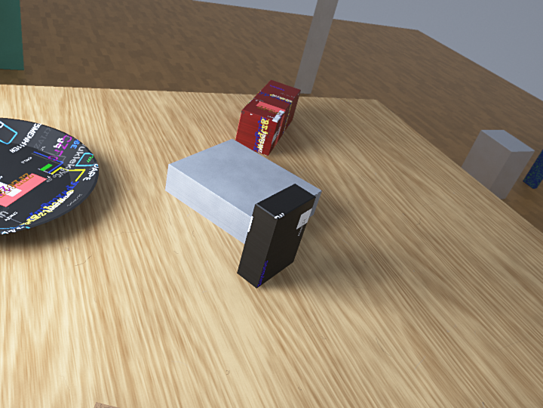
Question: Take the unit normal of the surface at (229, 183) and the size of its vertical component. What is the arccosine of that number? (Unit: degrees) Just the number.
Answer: 0

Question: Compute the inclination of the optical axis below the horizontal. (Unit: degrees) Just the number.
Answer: 34

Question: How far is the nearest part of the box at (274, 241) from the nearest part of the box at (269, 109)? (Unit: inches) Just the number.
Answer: 7

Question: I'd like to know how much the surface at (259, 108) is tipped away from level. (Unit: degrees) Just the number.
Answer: 0

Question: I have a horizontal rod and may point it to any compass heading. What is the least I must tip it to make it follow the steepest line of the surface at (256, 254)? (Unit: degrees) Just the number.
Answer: 90

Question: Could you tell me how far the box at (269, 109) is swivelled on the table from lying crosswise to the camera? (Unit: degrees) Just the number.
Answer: 74

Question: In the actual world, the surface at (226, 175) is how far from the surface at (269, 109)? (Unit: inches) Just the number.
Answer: 6

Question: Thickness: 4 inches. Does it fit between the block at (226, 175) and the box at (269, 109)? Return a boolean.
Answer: false

